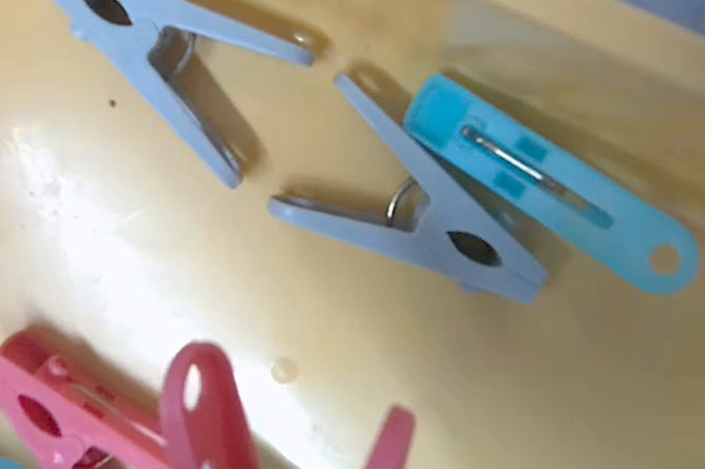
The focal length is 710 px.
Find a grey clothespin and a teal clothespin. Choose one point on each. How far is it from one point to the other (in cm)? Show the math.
Grey clothespin: pixel (131, 20), depth ≈ 14.4 cm
Teal clothespin: pixel (631, 235), depth ≈ 13.0 cm
Gap across the image ≈ 10.2 cm
Depth gap = 14.4 - 13.0 = 1.4 cm
Straight-line distance = sqrt(gap across the image^2 + depth gap^2) = sqrt(10.2^2 + 1.4^2) = 10.3 cm
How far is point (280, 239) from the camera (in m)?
0.155
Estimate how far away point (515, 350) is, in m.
0.155
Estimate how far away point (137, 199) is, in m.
0.156
